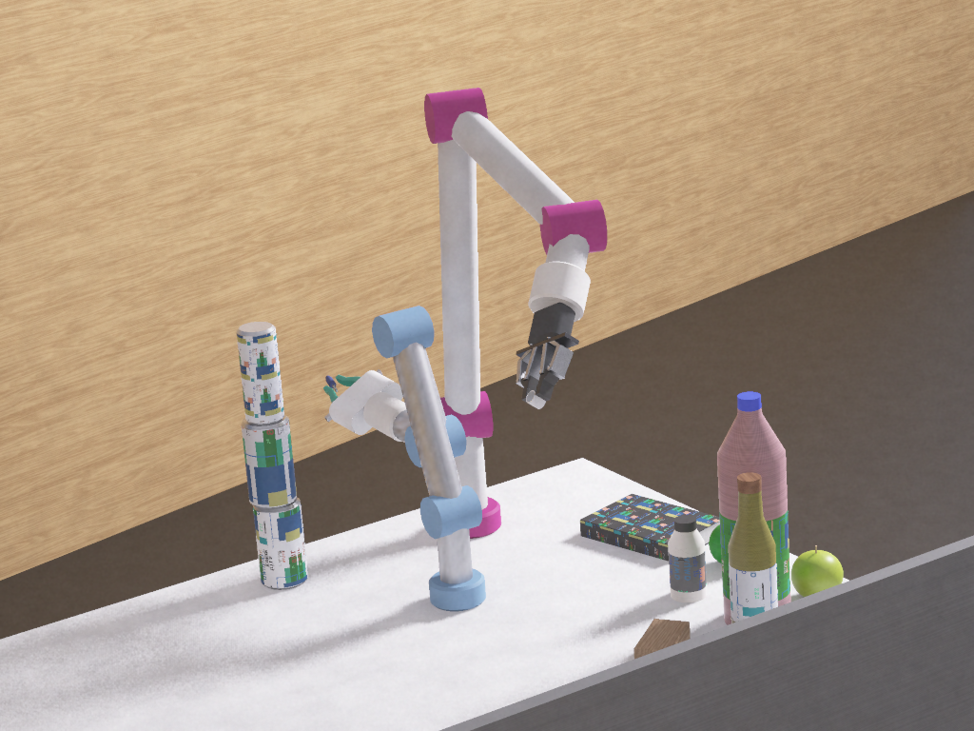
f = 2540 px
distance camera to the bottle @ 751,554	3.19 m.
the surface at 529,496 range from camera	3.79 m.
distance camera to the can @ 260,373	3.42 m.
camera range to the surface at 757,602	3.21 m.
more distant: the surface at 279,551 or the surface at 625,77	The surface at 625,77.
